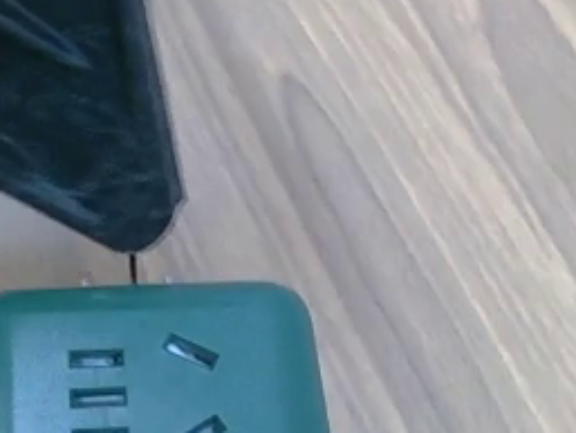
Input: Does pixel (160, 362) fall at a range of less than 0.06 m from the camera? (yes/no)
Output: No.
Input: How far away from the viewer does pixel (431, 268) sit in m? Round it.
Output: 0.22
Input: From the camera, how far is pixel (509, 295) in m? Round it.
Output: 0.22
Input: Quick one: depth of pixel (187, 25) in m? Round it.
Output: 0.24
Input: What is the direct line distance between pixel (66, 407) and pixel (187, 25) in m? Round it.
Output: 0.14
